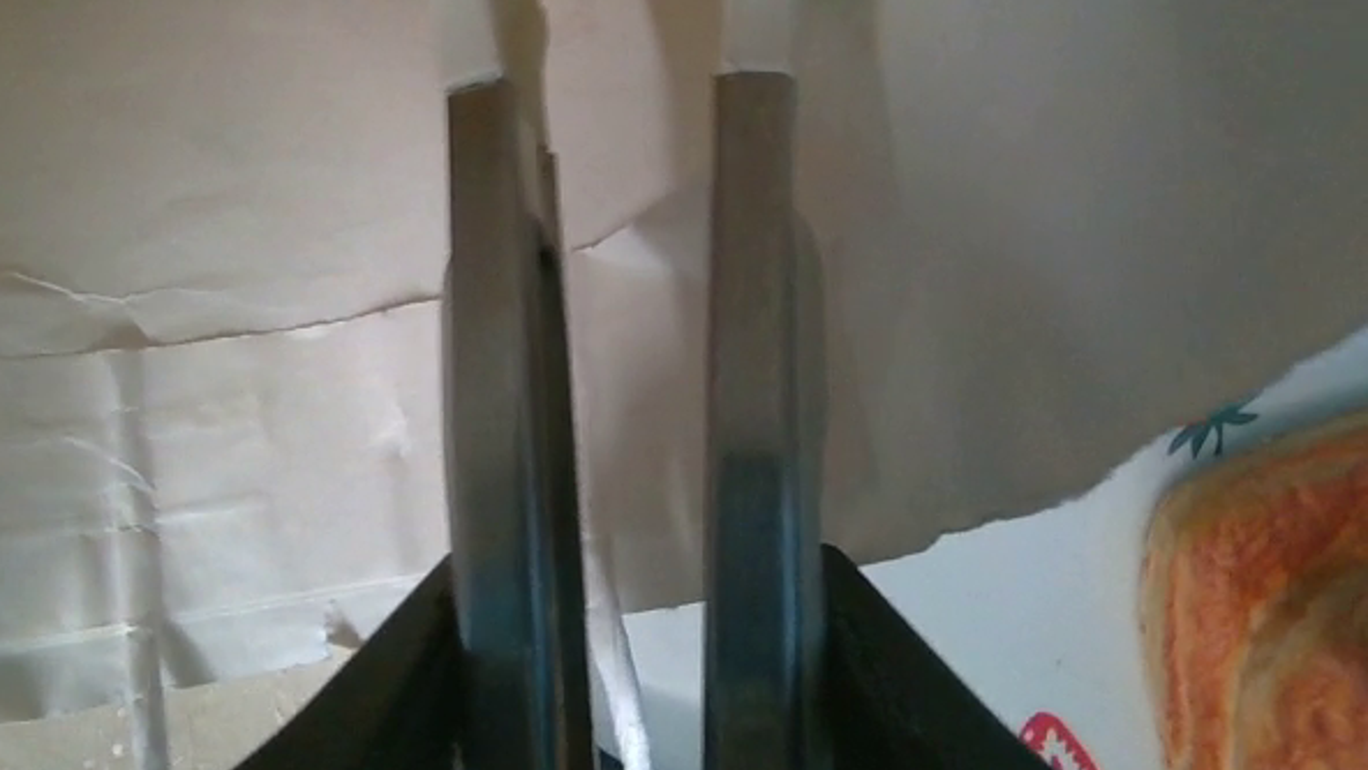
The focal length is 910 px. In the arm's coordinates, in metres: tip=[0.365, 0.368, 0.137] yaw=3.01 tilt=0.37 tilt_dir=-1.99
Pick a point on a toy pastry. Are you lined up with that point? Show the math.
Toy pastry: at (1265, 639)
Spot straight below the gripper: (588, 356)
Offset right in the picture ~ 0.158 m
Offset up in the picture ~ -0.067 m
Picture right, in the arm's axes = (cos(yaw), sin(yaw)) = (cos(3.01), sin(3.01)) = (-0.991, 0.131)
Picture up, in the arm's axes = (-sin(yaw), cos(yaw)) = (-0.131, -0.991)
Move = offset right * picture right + offset up * picture up = 0.158 * (-0.991, 0.131) + (-0.067) * (-0.131, -0.991) = (-0.148, 0.087) m
Target = tip + move = (0.365, 0.368) + (-0.148, 0.087) = (0.217, 0.455) m
Length of the move = sqrt((-0.148)**2 + 0.087**2) = 0.172 m
Lined up (within 0.02 m)? 0.172 >= 0.02, so no
